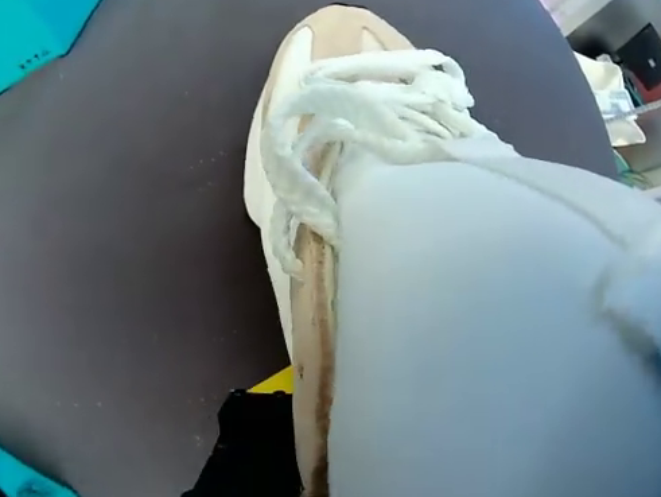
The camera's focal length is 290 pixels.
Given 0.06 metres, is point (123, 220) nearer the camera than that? no
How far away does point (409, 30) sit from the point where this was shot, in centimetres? about 17.8 centimetres
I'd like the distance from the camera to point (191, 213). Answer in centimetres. about 14.3 centimetres
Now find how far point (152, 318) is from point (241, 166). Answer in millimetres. about 100 millimetres
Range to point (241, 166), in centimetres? about 14.9 centimetres
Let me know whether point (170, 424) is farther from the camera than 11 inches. no
